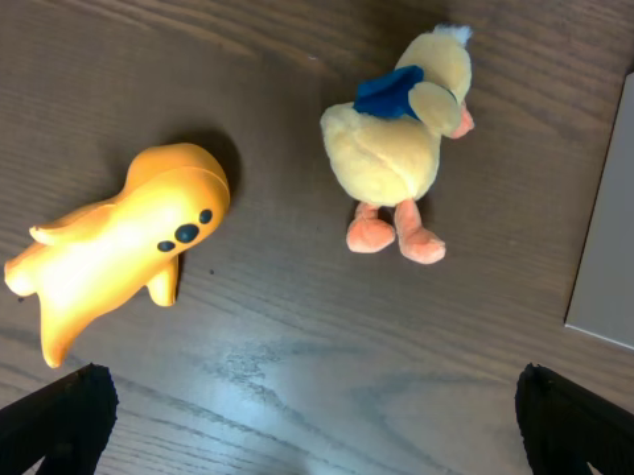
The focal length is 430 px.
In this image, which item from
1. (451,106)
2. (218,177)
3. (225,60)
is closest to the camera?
(451,106)

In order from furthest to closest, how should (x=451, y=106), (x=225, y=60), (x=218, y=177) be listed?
(x=225, y=60) > (x=218, y=177) > (x=451, y=106)

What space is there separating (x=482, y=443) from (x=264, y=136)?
0.269m

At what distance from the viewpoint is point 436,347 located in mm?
306

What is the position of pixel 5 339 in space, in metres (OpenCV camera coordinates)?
(-0.221, 0.073, 0.298)

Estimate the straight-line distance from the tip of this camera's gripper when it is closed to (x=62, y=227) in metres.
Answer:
0.184

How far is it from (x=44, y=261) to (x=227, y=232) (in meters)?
0.112

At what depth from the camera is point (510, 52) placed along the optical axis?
0.305 m

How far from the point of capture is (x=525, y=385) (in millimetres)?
92

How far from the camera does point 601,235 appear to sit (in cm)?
29.8

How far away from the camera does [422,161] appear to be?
247mm

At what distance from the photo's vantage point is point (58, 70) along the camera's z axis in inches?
11.71

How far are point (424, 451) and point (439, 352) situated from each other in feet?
0.237

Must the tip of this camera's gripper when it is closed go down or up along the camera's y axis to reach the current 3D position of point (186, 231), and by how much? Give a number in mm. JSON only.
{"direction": "up", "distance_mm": 37}

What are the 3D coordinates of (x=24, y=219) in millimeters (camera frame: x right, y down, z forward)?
(-207, -13, 298)

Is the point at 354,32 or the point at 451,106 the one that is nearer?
the point at 451,106

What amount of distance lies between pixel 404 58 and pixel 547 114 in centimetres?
12.2

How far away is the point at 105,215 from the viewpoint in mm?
238

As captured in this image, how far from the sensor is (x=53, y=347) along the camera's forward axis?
0.794ft

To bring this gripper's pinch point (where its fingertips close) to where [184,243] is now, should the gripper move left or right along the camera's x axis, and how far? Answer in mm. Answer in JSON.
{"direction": "left", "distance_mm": 74}

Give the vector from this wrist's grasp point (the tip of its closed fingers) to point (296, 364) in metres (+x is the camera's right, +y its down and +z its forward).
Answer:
(-0.012, 0.056, 0.208)

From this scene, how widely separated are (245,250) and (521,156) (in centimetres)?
20.7

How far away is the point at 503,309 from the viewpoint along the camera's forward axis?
12.09 inches

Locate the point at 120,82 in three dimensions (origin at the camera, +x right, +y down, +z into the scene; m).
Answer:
(-0.138, -0.109, 0.299)

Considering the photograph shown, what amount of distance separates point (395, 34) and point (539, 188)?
149mm

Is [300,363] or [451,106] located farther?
[300,363]

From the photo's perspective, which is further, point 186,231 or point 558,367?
point 558,367
